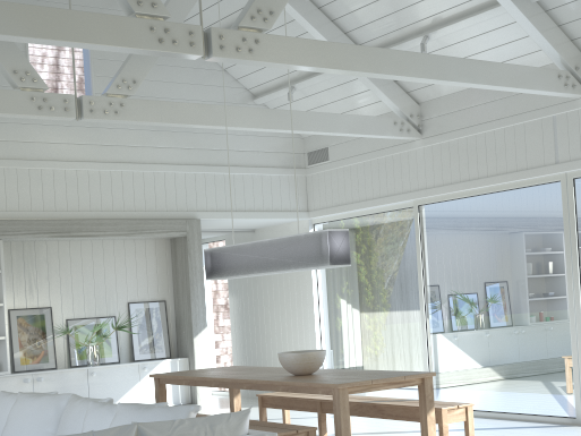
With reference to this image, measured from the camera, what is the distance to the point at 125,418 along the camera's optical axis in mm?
6575

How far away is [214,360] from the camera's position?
1554cm

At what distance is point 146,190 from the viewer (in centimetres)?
1179

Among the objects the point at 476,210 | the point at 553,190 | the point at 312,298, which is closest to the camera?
the point at 553,190

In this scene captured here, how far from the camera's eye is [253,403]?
44.3ft

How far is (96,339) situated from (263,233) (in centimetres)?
346

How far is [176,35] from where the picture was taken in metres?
6.92

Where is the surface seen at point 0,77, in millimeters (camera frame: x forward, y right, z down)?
(10970, -3111, -1495)

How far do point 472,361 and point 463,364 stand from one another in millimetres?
142

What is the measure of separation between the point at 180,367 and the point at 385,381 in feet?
17.2

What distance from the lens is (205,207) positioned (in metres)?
12.2

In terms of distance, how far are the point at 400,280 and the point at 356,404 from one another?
11.3ft

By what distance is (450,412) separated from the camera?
7.53m

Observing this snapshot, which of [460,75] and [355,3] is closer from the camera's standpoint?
[460,75]

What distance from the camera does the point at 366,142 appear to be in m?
12.0

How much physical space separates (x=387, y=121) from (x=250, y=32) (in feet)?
12.9

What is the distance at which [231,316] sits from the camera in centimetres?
1470

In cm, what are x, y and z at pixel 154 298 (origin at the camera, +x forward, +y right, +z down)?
(1207, -164, 98)

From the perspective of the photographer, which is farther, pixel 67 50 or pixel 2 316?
pixel 67 50

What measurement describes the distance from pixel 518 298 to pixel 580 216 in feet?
3.72

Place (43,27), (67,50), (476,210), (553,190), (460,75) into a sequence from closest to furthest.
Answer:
(43,27) < (460,75) < (553,190) < (476,210) < (67,50)

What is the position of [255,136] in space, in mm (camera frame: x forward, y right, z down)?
(12710, -439, -1017)

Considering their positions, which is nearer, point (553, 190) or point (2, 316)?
point (553, 190)
